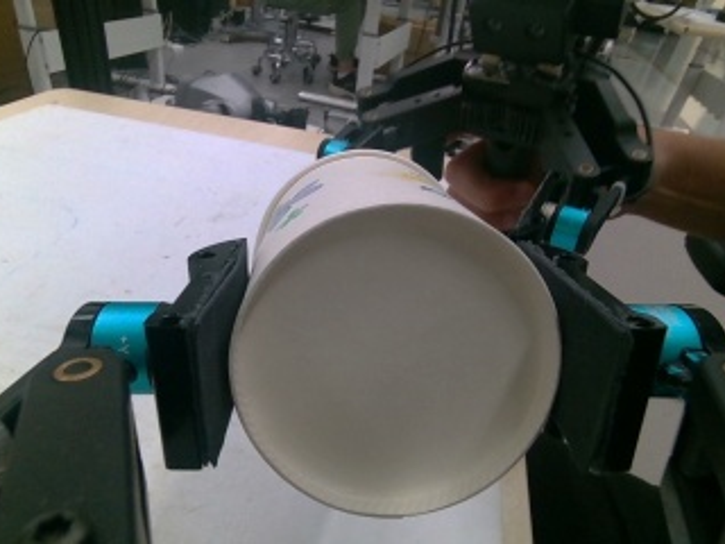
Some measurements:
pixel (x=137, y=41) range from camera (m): 2.21
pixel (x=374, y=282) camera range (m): 0.08
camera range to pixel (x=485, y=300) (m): 0.08
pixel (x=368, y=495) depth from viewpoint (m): 0.09
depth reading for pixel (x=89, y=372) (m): 0.07
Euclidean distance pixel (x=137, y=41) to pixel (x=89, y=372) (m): 2.61
